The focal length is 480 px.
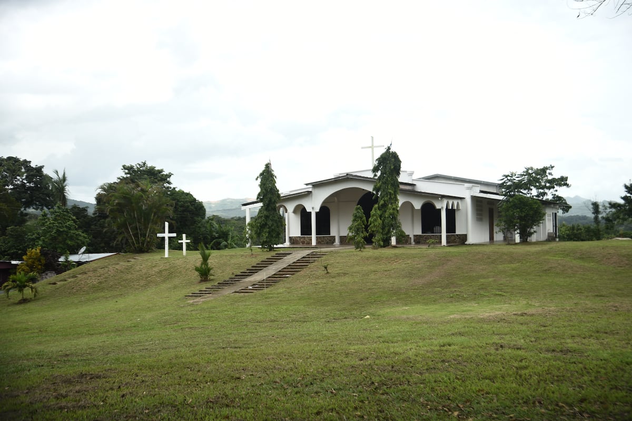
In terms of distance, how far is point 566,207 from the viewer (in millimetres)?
42062

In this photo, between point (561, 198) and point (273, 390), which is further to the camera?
point (561, 198)

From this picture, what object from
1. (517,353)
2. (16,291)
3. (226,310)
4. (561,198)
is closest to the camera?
(517,353)

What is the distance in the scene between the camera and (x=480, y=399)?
5.79 meters

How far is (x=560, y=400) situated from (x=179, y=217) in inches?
1809

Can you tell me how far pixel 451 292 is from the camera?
16109mm

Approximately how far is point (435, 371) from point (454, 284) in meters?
11.1

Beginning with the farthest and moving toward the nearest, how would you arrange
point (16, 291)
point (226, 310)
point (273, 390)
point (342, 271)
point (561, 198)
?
point (561, 198) → point (16, 291) → point (342, 271) → point (226, 310) → point (273, 390)

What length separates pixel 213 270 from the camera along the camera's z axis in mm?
24656

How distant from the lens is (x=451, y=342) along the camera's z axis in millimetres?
8445

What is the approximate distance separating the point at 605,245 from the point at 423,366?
18928 mm

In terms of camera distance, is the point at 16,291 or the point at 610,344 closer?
the point at 610,344

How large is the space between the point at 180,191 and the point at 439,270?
37591mm

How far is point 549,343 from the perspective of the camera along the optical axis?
803cm

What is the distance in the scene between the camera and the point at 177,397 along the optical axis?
6160 mm

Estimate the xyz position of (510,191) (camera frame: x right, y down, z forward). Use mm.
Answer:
(16726, -1679, 41719)

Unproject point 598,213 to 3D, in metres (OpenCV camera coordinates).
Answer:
(29.77, 0.33, 51.09)

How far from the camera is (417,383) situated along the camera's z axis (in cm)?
637

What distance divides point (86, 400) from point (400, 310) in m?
9.07

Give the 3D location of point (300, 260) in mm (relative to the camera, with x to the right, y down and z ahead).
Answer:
(-765, 2550, 24672)

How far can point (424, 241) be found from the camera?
31.2 meters

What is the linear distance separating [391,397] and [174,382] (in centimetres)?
301

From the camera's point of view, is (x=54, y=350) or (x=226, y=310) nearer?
(x=54, y=350)
